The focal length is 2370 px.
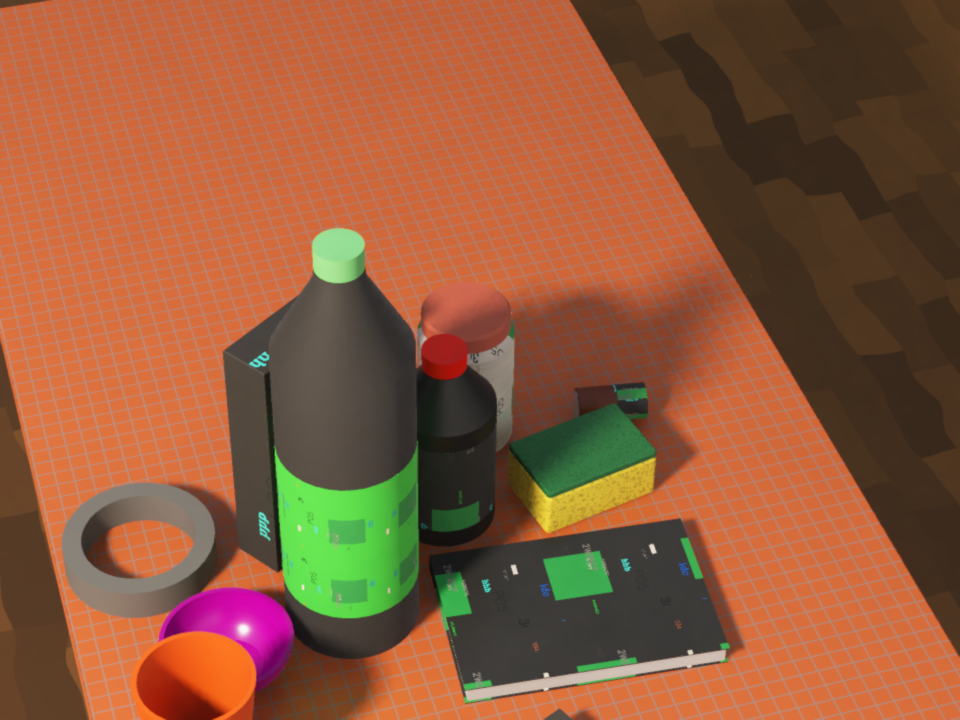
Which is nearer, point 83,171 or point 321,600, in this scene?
point 321,600

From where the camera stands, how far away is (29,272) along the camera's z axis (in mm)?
1820

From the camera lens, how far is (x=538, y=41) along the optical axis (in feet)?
6.746

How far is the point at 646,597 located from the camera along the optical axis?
1560mm

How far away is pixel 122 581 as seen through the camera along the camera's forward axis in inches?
61.13

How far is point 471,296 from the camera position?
1625mm

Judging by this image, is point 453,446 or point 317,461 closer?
point 317,461

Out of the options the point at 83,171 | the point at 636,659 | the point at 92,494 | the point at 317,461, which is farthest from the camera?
the point at 83,171

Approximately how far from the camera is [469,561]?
1.583m

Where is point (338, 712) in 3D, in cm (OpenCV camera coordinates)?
(-9.0, 22.3, 150.4)

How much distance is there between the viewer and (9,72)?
6.609 feet

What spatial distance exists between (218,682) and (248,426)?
6.71 inches

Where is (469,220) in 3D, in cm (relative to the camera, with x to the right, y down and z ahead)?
(-0.8, -11.0, 187.3)

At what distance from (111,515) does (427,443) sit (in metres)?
0.231

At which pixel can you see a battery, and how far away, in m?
(613,394), 1.688 m

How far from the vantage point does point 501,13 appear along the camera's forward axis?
2.087 metres

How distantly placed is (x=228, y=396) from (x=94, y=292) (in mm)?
330

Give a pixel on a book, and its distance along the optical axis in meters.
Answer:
(576, 610), 1.551 meters

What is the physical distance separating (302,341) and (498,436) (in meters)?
0.312
